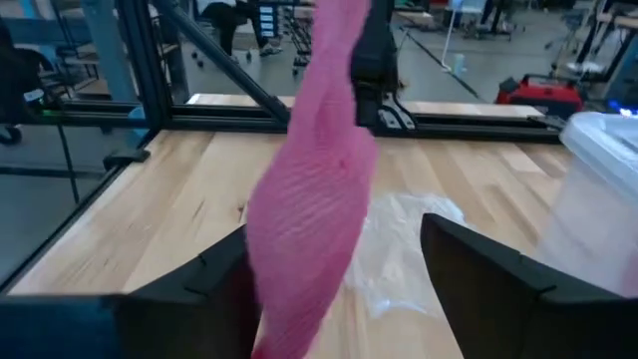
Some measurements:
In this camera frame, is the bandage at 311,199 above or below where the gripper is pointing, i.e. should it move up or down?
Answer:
Up.
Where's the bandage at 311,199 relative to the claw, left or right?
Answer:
Left.
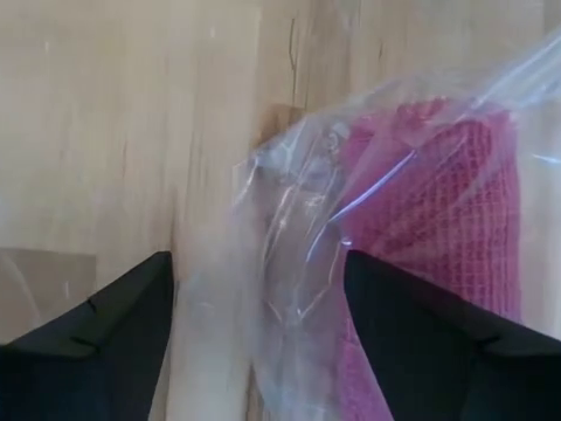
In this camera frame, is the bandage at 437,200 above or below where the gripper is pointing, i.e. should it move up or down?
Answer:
Up.
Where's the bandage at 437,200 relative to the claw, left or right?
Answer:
Right.
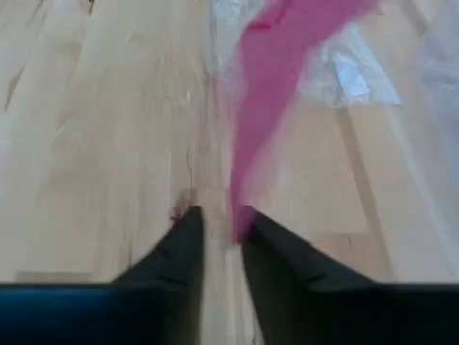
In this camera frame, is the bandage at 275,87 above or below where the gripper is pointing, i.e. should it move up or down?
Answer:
Up.
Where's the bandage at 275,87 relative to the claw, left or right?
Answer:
Right.
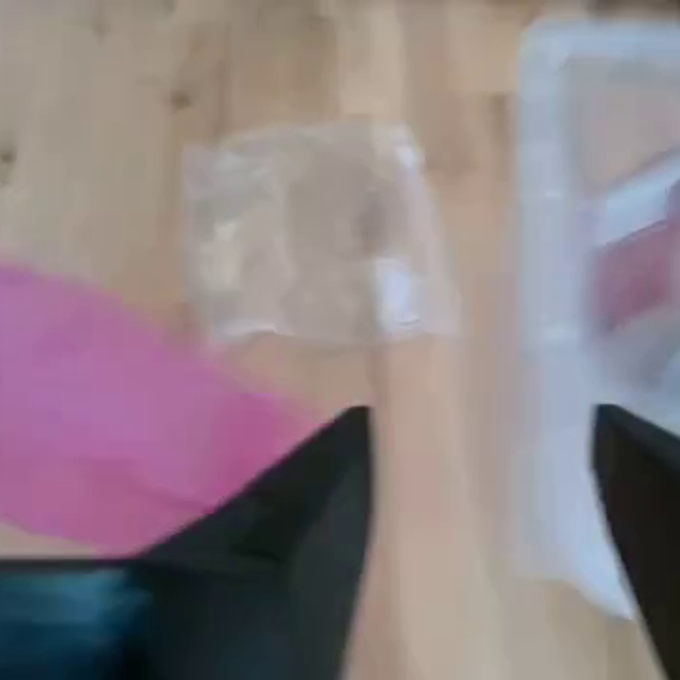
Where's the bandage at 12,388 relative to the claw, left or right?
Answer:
Left.
